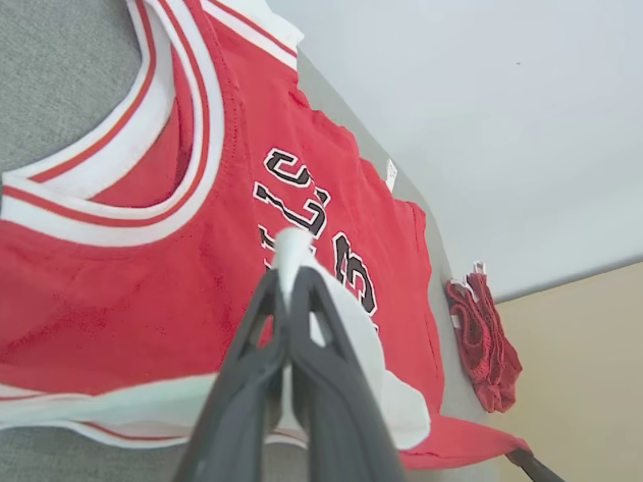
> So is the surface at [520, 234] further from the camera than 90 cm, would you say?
yes
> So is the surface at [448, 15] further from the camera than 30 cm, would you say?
yes
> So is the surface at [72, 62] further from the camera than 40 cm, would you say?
no
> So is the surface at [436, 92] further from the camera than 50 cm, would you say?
yes
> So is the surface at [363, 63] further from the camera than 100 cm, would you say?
no
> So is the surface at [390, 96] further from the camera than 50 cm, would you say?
yes
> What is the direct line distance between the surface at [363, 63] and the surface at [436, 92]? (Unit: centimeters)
14.2
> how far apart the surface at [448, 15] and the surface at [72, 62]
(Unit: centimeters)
61.0
